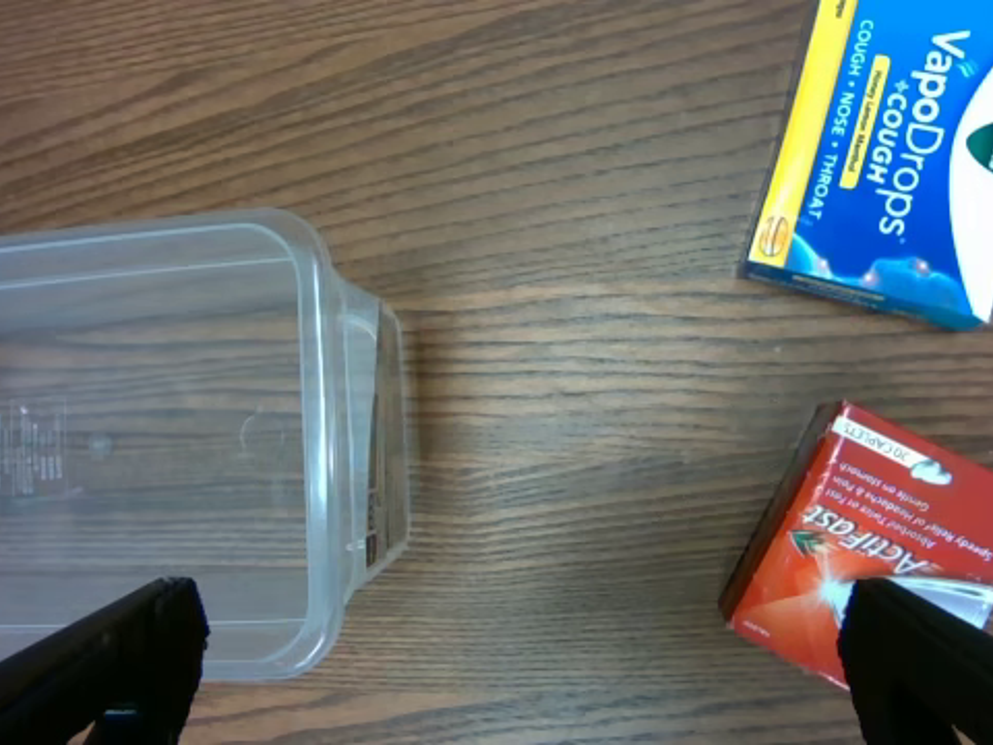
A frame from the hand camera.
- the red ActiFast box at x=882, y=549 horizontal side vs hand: Right
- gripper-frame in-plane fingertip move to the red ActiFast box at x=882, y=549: Right by 122 mm, down by 75 mm
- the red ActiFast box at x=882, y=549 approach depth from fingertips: 105 mm
